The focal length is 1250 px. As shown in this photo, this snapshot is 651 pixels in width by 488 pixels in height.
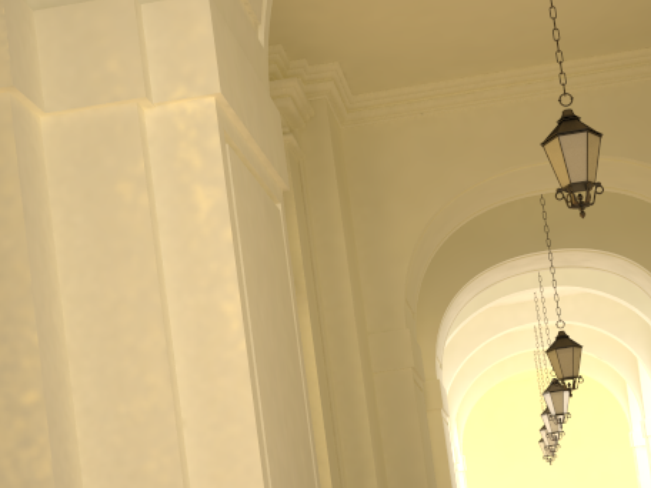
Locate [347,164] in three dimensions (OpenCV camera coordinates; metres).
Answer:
(0.26, -0.85, 14.17)

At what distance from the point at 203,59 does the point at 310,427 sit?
1962 millimetres

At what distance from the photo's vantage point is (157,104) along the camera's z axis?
539 cm

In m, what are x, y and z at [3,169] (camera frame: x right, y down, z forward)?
(-1.22, -0.27, 5.01)

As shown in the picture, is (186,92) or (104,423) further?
(186,92)

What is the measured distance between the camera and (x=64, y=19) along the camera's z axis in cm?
540

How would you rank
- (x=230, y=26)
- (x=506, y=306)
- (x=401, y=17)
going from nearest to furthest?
(x=230, y=26), (x=401, y=17), (x=506, y=306)

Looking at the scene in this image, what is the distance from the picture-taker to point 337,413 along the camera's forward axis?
41.2 ft

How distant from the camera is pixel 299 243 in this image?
40.1 feet

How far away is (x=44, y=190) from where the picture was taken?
5250 mm

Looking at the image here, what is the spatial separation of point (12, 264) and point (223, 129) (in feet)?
3.54

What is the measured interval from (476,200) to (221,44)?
931 cm

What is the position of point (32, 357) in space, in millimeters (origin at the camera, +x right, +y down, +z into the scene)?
(-1103, 435, 4830)

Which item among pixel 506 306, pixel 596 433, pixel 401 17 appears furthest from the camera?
pixel 596 433

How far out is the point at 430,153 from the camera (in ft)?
46.1

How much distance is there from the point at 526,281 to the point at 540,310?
3.85 metres

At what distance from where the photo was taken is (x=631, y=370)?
98.9 ft

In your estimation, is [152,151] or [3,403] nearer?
[3,403]

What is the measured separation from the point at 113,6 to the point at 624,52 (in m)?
9.36

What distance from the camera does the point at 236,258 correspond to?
5.23 meters

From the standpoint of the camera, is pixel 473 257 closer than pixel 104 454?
No

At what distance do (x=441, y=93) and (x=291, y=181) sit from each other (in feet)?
8.31

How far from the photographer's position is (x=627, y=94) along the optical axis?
13.8m
